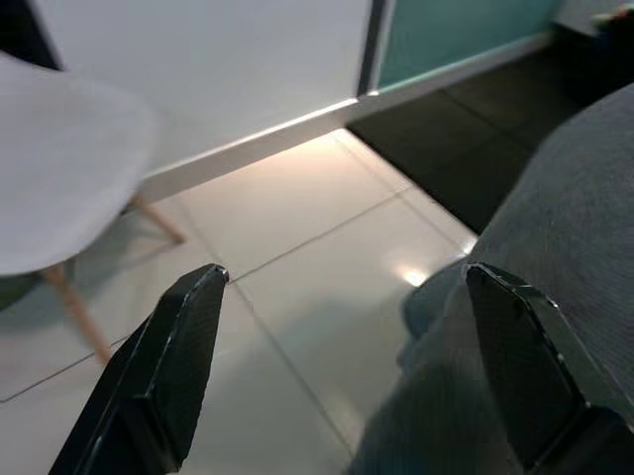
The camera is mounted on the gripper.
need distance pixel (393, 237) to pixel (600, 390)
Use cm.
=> ~102.1 cm
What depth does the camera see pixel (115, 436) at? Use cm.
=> About 6.3 cm.
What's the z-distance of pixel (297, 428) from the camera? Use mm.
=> The depth is 792 mm.
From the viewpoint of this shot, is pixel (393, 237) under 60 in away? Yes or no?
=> Yes
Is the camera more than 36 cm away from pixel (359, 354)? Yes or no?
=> Yes
